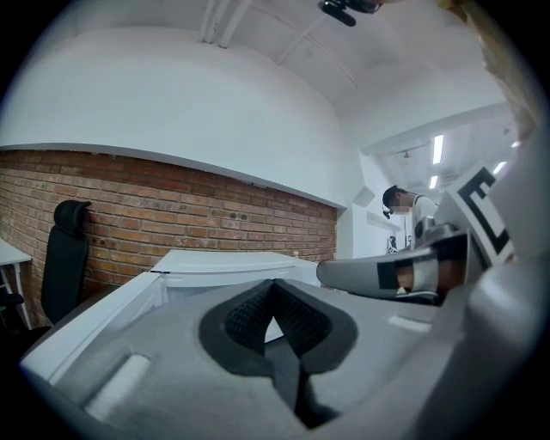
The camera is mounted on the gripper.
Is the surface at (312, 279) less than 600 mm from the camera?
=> Yes
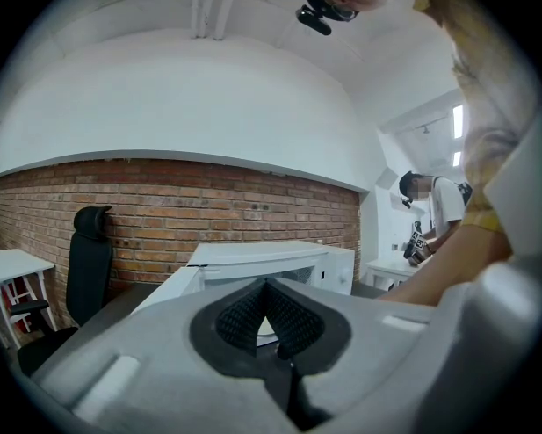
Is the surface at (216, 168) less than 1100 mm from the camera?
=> Yes
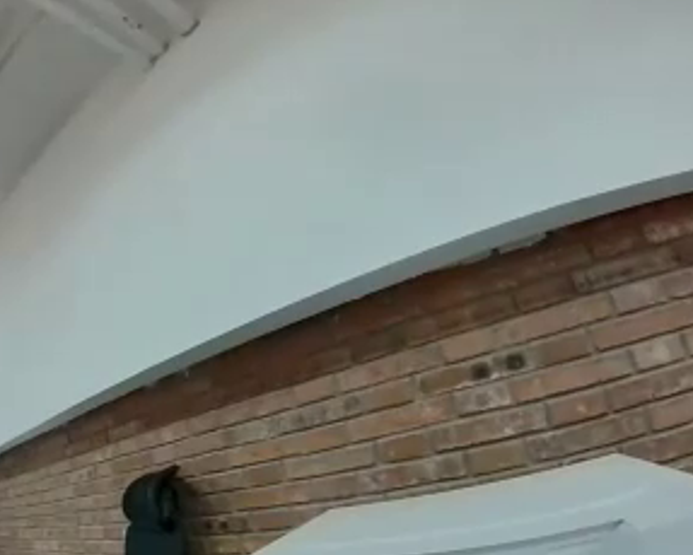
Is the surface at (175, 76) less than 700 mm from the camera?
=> No
